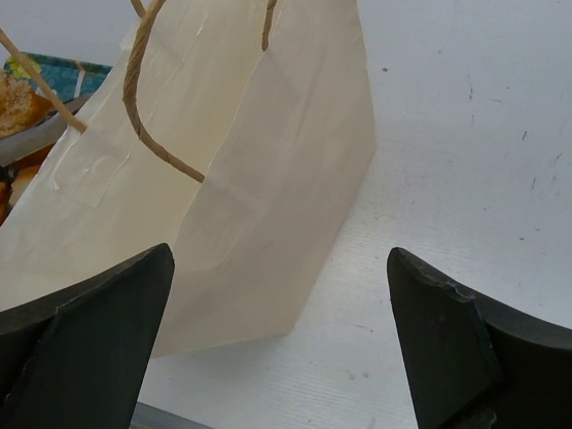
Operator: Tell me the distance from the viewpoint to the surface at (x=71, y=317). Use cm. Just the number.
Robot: 8.6
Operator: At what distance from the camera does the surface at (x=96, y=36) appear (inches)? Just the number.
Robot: 23.9
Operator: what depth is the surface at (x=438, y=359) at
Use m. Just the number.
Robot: 0.098
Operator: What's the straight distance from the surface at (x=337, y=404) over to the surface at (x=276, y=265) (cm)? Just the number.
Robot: 22.6
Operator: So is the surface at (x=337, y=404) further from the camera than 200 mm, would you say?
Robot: yes
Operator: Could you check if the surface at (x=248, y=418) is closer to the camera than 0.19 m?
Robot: no
